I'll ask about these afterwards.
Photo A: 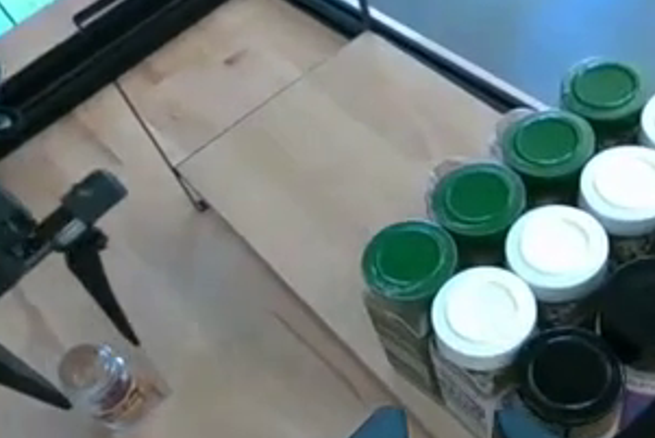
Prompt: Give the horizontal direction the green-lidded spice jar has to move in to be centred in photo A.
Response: left

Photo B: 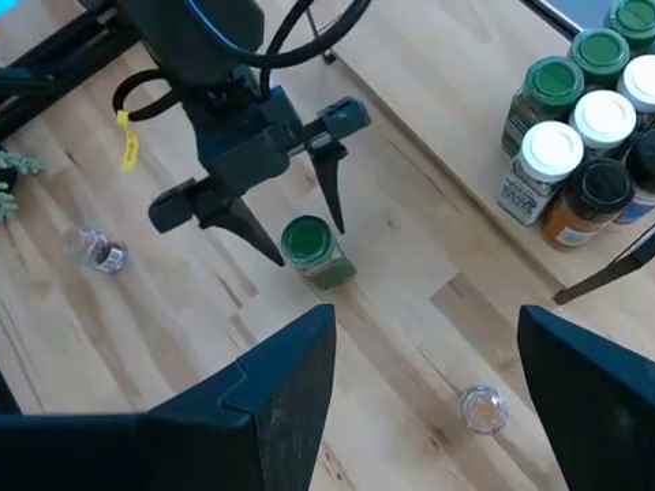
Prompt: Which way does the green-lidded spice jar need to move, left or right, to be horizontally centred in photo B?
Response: left

